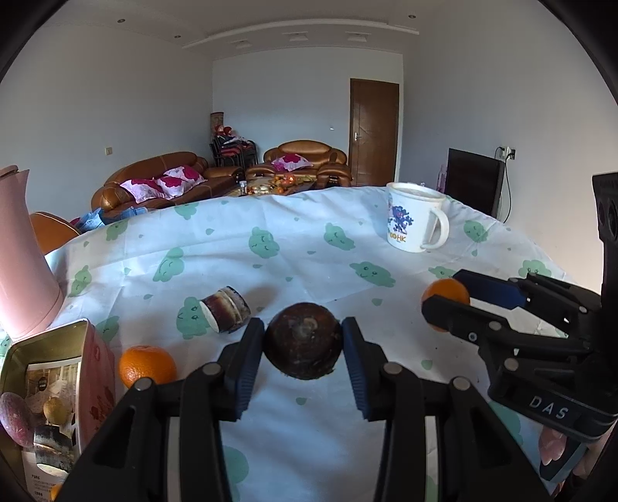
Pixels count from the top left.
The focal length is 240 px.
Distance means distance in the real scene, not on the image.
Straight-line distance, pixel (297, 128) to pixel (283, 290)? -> 4221 millimeters.
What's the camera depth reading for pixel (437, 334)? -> 200 millimeters.
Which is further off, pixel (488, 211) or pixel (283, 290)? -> Pixel (488, 211).
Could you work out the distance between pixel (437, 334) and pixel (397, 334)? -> 44 millimeters.
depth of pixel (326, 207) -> 403 millimeters.
